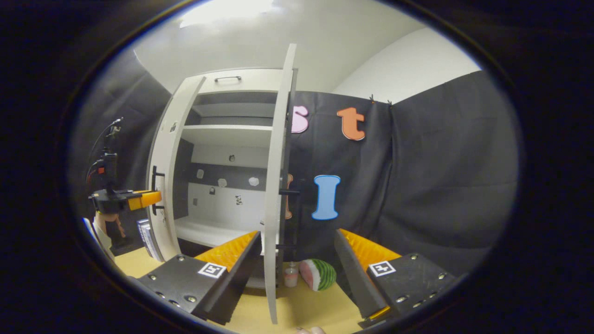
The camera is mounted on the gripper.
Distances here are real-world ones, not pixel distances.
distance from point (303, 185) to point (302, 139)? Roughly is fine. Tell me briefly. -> ~32 cm
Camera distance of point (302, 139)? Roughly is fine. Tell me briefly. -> The camera is 91 cm from point (302, 139).
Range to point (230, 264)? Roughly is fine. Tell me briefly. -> Somewhere near 8 cm.
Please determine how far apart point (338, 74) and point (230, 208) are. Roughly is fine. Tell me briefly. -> Close to 223 cm.
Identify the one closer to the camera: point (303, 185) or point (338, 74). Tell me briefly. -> Point (303, 185), it seems.
